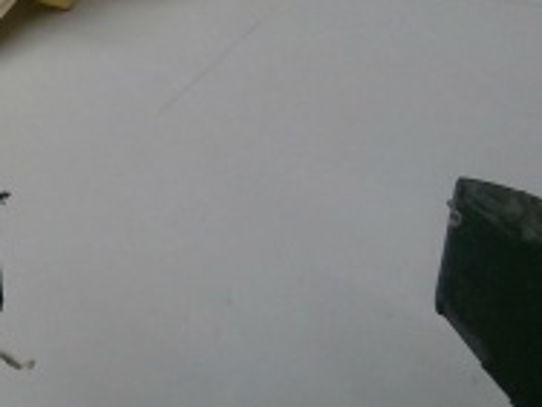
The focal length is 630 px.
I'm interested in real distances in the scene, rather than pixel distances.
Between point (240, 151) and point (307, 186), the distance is 3 cm.
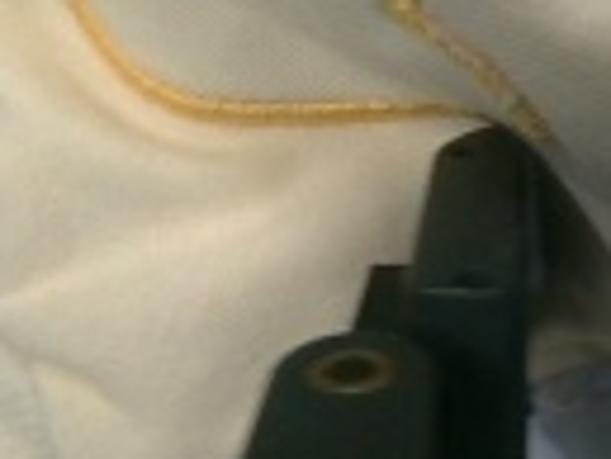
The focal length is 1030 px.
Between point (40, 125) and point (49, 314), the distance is 2 cm.
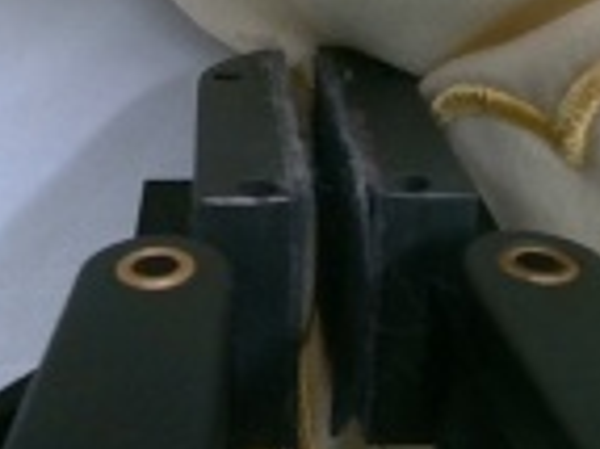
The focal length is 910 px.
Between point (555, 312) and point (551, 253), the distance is 1 cm.
